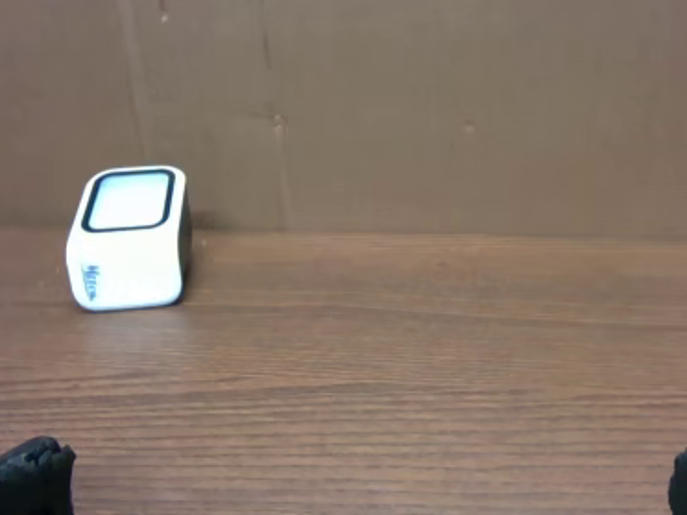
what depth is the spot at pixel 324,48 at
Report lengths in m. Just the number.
0.571
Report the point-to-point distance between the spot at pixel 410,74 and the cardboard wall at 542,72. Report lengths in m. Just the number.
0.122
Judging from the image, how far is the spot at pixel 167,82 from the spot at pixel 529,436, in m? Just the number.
0.481
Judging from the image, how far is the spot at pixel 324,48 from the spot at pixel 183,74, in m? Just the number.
0.145
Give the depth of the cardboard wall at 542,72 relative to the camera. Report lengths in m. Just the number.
0.544
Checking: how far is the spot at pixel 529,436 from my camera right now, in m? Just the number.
0.353
